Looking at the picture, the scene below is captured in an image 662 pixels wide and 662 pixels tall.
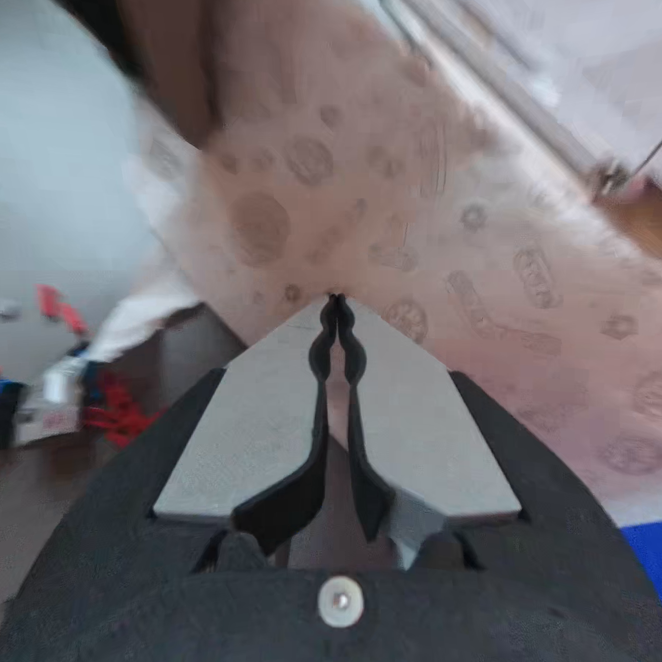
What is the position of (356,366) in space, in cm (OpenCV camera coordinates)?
(0.8, 1.0, 10.8)

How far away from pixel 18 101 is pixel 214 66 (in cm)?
17.9

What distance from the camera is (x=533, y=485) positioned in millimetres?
68

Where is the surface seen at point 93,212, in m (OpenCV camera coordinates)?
(-0.127, -0.064, 0.213)

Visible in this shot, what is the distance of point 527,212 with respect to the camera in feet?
0.372

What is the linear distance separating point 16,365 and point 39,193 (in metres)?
0.094

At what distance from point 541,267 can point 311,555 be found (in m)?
0.157

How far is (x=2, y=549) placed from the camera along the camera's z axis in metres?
0.171

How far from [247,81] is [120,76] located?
0.164 meters

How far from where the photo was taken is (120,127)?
227mm

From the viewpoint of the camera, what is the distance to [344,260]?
0.144 m

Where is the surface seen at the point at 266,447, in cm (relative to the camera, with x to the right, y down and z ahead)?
(-1.2, 2.3, 7.6)

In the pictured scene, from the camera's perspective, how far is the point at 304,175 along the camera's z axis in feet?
0.445

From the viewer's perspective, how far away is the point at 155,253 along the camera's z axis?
0.689ft

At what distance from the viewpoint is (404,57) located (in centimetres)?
10.4

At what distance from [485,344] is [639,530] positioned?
0.408 feet

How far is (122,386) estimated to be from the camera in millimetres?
191

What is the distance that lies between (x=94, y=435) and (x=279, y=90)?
0.168 metres
